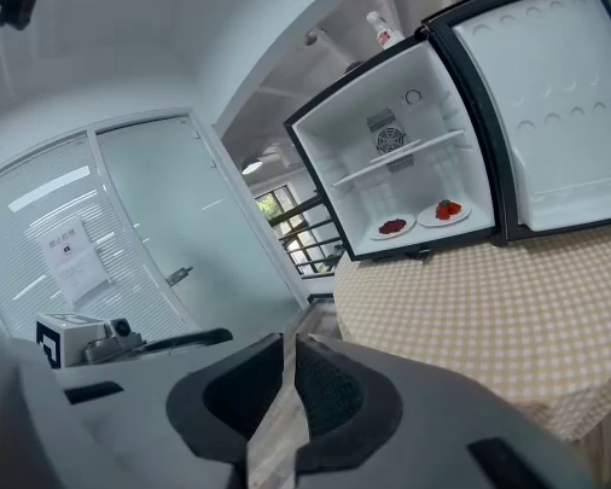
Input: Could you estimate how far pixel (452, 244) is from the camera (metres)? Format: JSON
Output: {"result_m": 0.44}
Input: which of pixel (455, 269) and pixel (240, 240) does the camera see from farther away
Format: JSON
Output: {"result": "pixel (240, 240)"}
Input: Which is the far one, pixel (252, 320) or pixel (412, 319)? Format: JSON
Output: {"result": "pixel (252, 320)"}
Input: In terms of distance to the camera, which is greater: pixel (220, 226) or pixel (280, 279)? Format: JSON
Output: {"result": "pixel (280, 279)"}
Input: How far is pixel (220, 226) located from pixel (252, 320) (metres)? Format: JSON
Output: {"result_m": 0.91}
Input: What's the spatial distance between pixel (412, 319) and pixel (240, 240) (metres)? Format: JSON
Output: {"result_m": 1.55}
